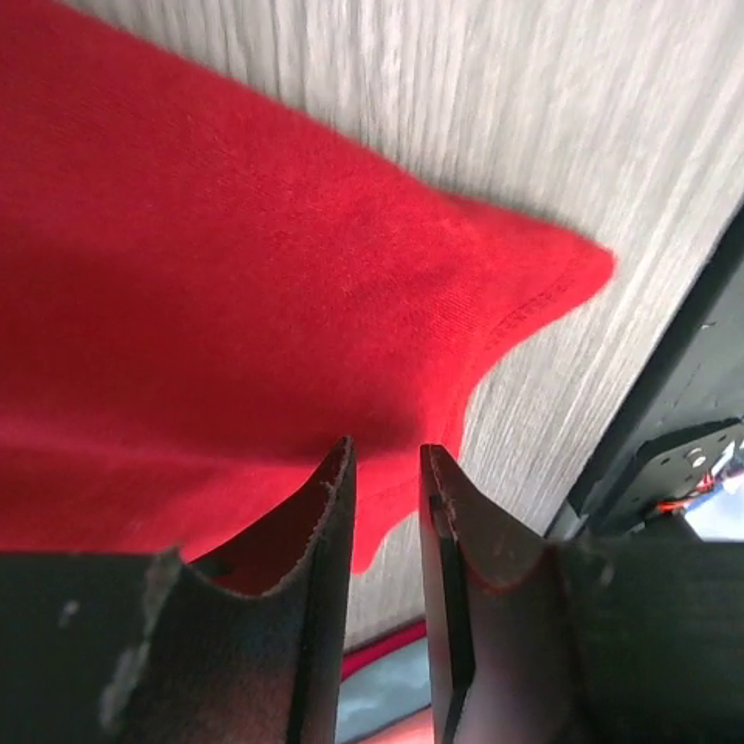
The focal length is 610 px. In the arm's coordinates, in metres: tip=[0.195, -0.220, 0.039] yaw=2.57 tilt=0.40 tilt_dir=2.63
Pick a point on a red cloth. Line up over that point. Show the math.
Red cloth: at (174, 287)
Going straight down, the gripper lands at: (370, 409)
Error right in the picture ≈ -0.036 m
Error up in the picture ≈ 0.051 m
Picture right, in the arm's axes = (cos(yaw), sin(yaw)) = (cos(2.57), sin(2.57)) = (-0.841, 0.541)
Picture up, in the arm's axes = (-sin(yaw), cos(yaw)) = (-0.541, -0.841)
Move = error right × picture right + error up × picture up = -0.036 × (-0.841, 0.541) + 0.051 × (-0.541, -0.841) = (0.003, -0.062) m
Goal = tip + move = (0.195, -0.220) + (0.003, -0.062) = (0.198, -0.282) m
Length of the move = √(0.003² + (-0.062)²) = 0.062 m
Already lined up (within 0.02 m)? 0.062 ≥ 0.02, so no
